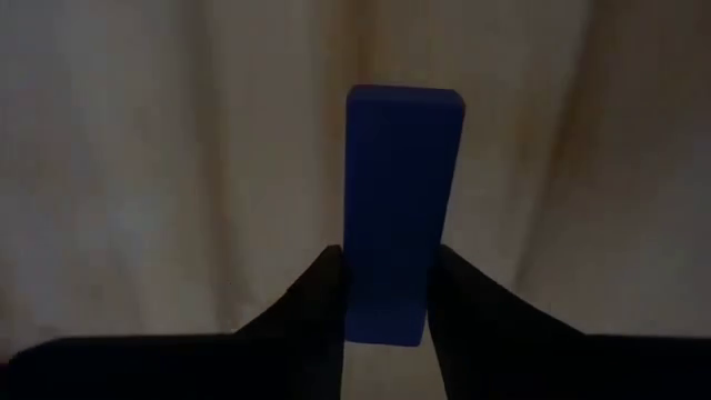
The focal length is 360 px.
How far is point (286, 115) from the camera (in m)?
0.141
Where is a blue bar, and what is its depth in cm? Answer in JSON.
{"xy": [403, 120], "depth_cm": 7.6}
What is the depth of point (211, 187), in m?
0.161
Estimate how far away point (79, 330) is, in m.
0.224
